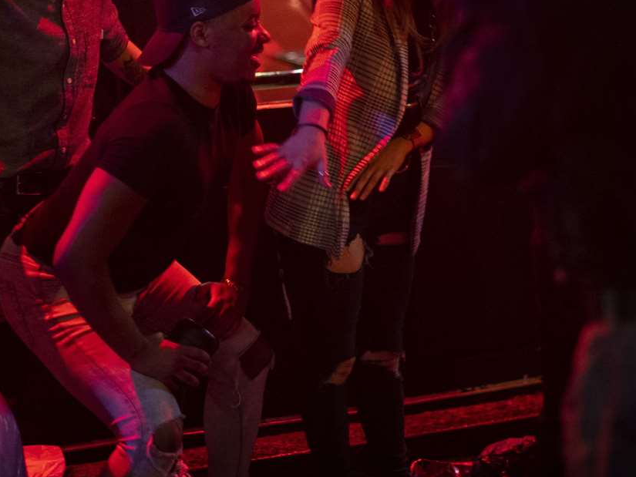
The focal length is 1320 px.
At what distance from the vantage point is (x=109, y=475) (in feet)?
11.8

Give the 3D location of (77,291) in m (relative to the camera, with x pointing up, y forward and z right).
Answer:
(-0.13, 3.31, -0.61)

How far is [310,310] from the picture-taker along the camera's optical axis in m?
4.04

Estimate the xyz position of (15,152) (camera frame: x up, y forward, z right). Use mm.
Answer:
(273, 4130, -956)

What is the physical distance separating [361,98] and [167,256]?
80 cm

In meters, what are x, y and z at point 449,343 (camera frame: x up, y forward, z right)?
(-0.42, 5.34, 0.52)

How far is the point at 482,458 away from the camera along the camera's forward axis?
4.80m

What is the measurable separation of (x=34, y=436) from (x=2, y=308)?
1078 millimetres

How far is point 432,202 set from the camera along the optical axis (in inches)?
206

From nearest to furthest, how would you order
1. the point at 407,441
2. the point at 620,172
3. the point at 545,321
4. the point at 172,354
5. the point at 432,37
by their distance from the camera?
the point at 620,172, the point at 545,321, the point at 172,354, the point at 432,37, the point at 407,441

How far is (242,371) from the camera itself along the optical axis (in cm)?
396

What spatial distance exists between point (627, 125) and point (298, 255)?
2.27 metres

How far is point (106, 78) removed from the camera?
4.72 metres

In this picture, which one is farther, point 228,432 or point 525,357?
point 525,357

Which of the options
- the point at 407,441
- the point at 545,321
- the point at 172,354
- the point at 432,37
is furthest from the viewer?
the point at 407,441

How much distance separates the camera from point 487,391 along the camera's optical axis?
5.40 m

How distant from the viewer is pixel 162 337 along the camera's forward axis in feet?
11.9

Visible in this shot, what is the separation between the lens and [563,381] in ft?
9.59

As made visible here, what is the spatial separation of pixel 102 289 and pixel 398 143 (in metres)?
1.12

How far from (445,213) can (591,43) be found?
3477 mm

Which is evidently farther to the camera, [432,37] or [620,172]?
[432,37]

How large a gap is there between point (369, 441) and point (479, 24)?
244 cm
